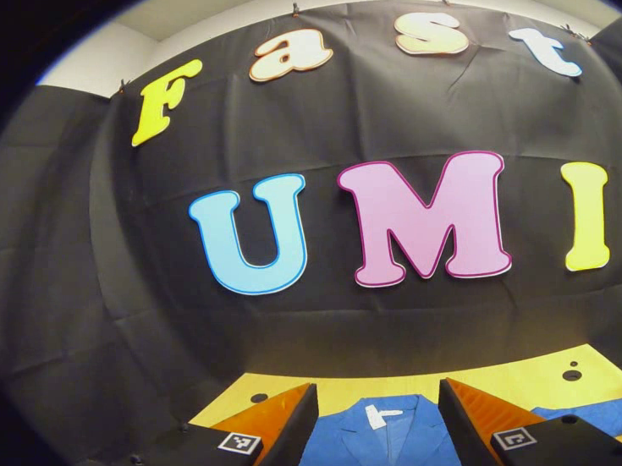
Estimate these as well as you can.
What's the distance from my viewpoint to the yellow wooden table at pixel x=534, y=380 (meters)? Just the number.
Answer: 0.421
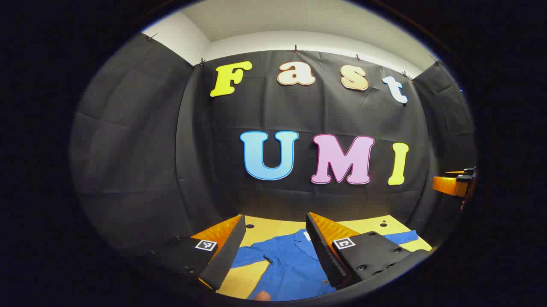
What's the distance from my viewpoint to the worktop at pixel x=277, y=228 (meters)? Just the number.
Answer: 0.701
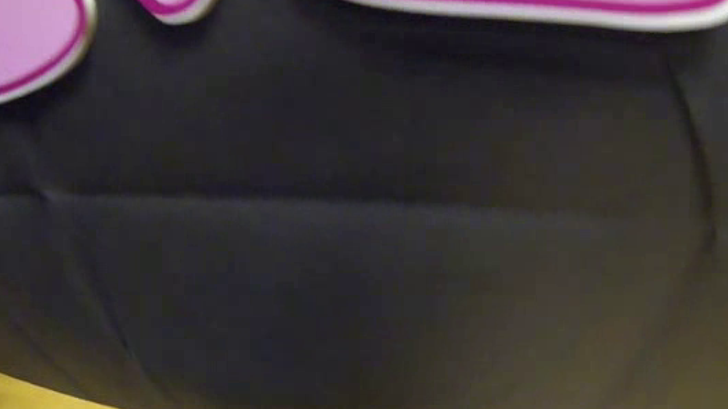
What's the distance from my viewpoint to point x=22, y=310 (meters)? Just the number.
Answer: 0.266
